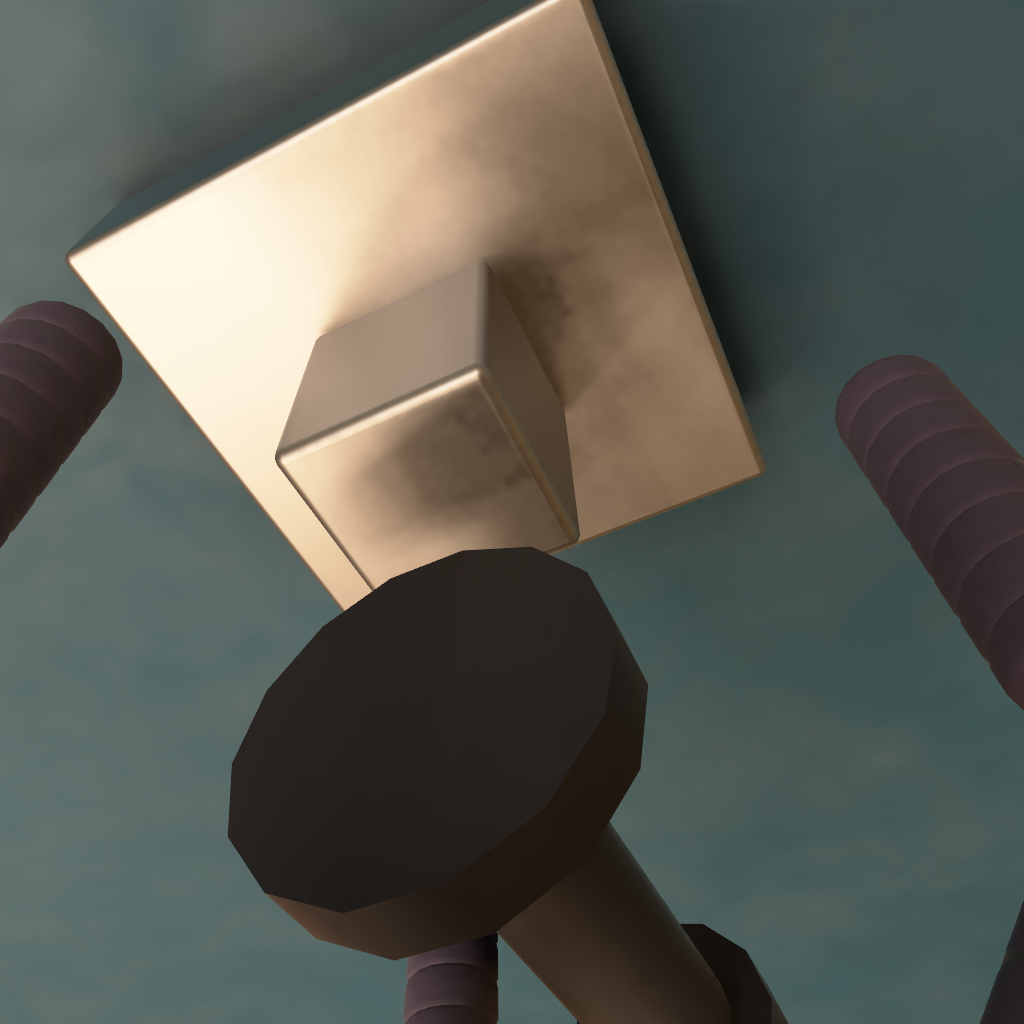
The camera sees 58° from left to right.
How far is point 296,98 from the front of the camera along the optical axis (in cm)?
17.2

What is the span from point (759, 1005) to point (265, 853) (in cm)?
9.7

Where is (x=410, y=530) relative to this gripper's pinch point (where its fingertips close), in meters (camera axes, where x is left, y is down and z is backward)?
(0.011, -0.003, -0.015)

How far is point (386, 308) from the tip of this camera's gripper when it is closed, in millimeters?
57

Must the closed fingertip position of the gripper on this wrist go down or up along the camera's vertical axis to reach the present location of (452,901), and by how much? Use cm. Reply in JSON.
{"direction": "down", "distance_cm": 3.2}

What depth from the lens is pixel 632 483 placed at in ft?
0.627

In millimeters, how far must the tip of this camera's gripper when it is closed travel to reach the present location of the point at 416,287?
60

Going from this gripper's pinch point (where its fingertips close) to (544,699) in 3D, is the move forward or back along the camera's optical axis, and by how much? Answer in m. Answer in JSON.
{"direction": "back", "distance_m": 0.030}

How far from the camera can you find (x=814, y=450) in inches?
8.67

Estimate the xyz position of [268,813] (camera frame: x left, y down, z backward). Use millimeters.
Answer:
(28, 35, -106)

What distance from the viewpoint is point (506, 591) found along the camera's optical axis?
117 mm

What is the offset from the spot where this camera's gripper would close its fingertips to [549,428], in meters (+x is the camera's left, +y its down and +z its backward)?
(-0.012, -0.020, -0.027)

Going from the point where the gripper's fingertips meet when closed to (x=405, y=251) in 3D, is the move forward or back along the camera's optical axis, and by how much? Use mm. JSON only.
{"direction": "forward", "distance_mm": 31}

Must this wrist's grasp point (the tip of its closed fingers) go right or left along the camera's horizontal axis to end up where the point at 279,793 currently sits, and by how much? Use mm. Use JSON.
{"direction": "left", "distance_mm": 22}

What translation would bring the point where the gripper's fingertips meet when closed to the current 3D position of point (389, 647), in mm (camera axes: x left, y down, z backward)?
(11, 11, 11)

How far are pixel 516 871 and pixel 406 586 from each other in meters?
0.047

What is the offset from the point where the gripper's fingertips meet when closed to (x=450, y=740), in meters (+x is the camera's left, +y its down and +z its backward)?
(0.002, 0.019, 0.028)

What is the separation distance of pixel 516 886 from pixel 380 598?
49 mm

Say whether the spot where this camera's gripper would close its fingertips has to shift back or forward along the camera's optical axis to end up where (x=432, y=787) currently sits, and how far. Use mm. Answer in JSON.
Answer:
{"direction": "back", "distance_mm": 32}

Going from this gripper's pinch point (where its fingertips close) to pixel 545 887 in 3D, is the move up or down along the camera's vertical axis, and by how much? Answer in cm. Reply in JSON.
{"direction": "down", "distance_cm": 3.2}
